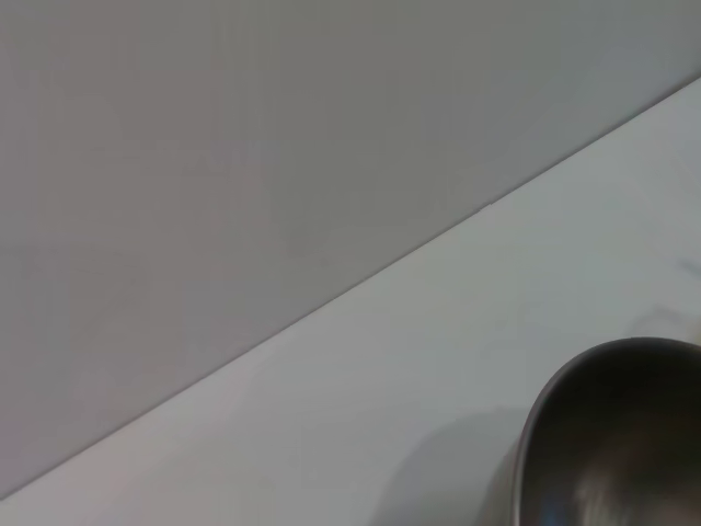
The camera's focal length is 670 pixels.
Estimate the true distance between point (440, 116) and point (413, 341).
15.0 cm

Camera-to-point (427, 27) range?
37.2 cm

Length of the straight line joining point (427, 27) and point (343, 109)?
6.6 cm

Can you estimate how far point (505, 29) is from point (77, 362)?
32.0 cm

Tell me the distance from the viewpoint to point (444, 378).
42.9 cm

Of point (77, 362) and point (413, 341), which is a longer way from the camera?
point (413, 341)

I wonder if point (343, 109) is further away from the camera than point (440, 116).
no

